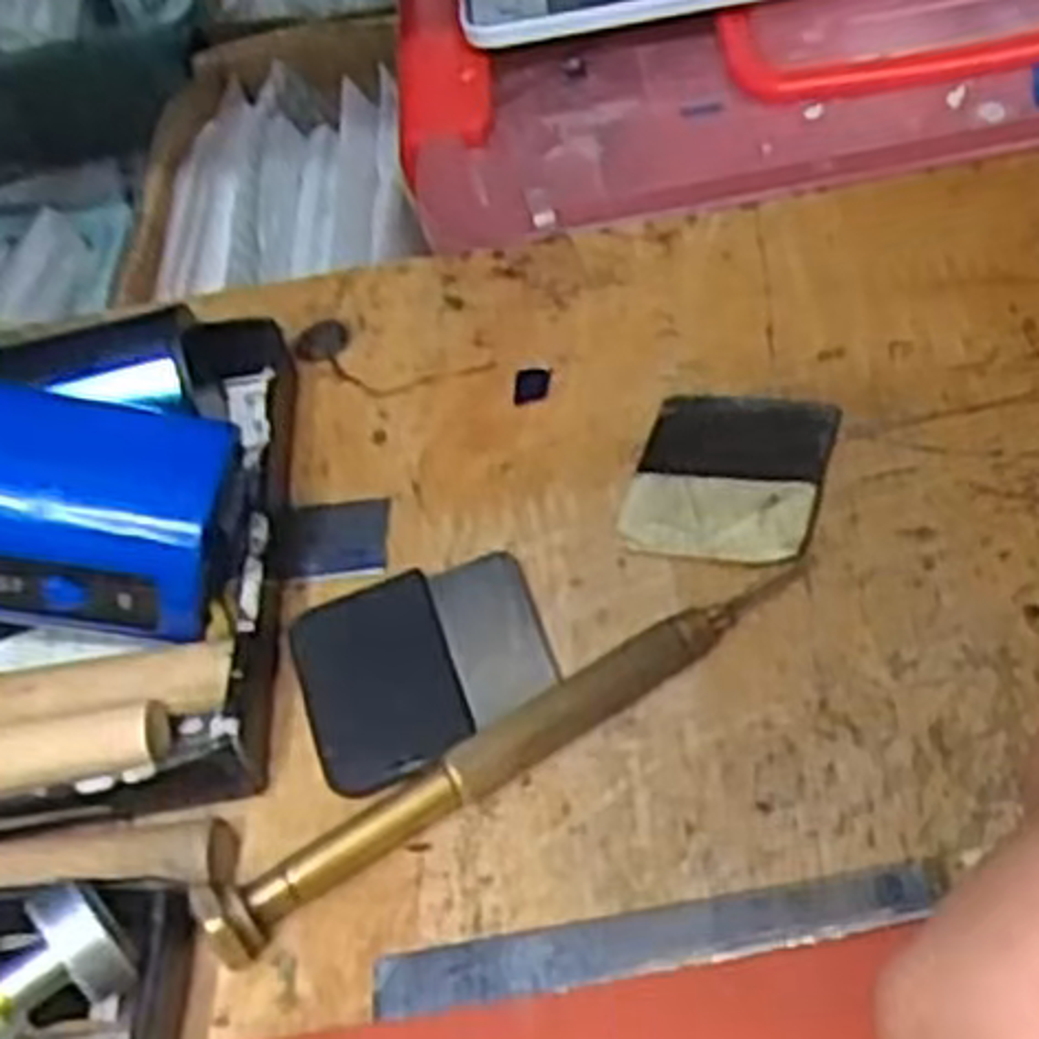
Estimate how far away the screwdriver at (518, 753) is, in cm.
24.0
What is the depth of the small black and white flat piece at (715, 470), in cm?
27.7
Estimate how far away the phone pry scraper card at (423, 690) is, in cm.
25.5
